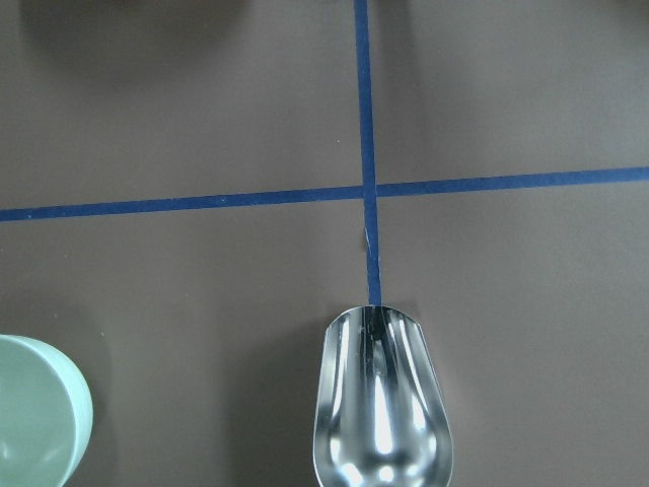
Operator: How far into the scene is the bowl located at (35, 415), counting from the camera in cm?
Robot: Maybe 38.5 cm.
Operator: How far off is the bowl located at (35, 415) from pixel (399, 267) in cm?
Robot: ~32.1 cm
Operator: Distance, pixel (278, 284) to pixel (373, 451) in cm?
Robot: Best guess: 14.3 cm.
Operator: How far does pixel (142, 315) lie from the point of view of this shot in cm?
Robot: 38.8 cm.
